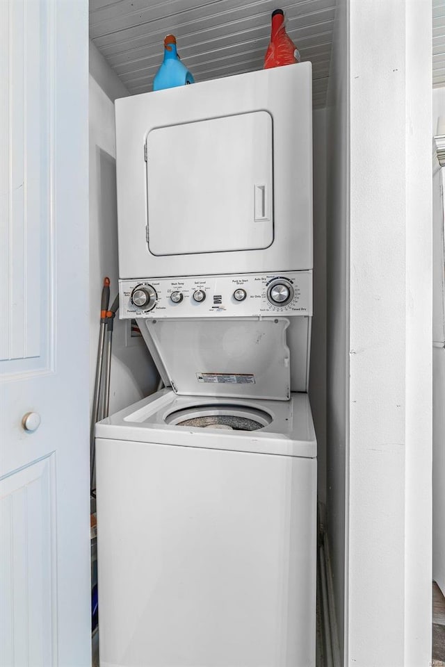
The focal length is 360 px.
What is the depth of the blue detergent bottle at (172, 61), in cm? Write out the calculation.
Edges: (170, 34), (170, 88)
Physical size ≈ 23.9 cm
Size in pixels = 88 - 34 = 54 px
Depth = focal length × physical size / size in pixels = 360 × 23.9 / 54 = 159.3 cm
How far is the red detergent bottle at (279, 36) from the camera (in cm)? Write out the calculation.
Edges: (273, 11), (284, 66)
Physical size ≈ 23.2 cm
Size in pixels = √((284 - 273)² + (66 - 11)²) = 56 px
Depth = focal length × physical size / size in pixels = 360 × 23.2 / 56 = 149.1 cm
